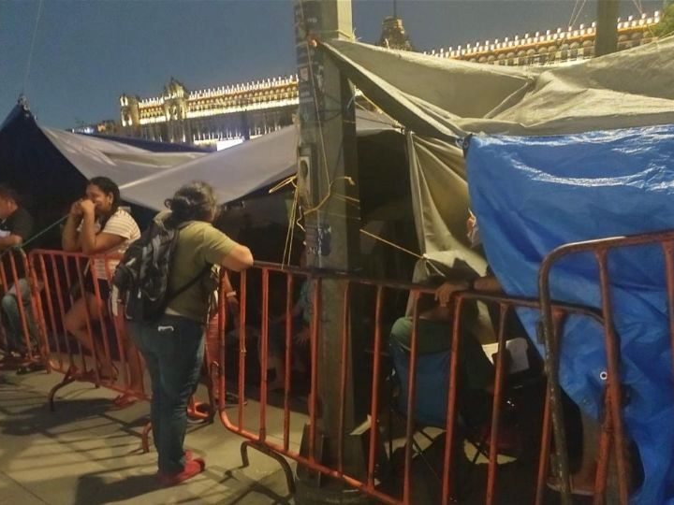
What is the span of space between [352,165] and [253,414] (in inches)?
95.8

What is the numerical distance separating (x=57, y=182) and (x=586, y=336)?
22.7 ft

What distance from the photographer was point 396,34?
1036 centimetres

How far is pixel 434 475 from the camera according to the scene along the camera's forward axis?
3.51 metres

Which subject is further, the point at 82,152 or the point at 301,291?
the point at 82,152

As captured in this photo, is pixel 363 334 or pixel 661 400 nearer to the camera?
pixel 661 400

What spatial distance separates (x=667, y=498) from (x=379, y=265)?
3.49 meters

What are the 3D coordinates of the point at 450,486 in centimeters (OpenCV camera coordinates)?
(65, 133, 313)

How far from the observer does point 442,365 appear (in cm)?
305

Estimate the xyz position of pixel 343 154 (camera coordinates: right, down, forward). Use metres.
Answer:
(0.03, -0.55, 3.09)

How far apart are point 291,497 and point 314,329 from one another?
1111 mm

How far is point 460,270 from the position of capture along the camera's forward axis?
3064mm

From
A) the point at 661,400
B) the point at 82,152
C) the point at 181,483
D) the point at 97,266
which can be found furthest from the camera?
the point at 82,152

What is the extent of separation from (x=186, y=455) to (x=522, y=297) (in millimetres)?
2574

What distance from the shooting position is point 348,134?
3.10 metres

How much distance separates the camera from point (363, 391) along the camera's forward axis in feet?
10.9

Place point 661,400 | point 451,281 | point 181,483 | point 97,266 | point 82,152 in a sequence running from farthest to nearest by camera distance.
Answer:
point 82,152
point 97,266
point 181,483
point 451,281
point 661,400

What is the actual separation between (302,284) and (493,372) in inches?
87.4

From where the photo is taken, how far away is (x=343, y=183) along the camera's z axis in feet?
10.2

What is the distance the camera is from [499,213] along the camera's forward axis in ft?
7.90

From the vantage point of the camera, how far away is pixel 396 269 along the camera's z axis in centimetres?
547

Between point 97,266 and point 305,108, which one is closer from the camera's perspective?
point 305,108

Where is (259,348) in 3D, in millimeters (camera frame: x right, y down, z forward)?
(-713, 885, 5057)
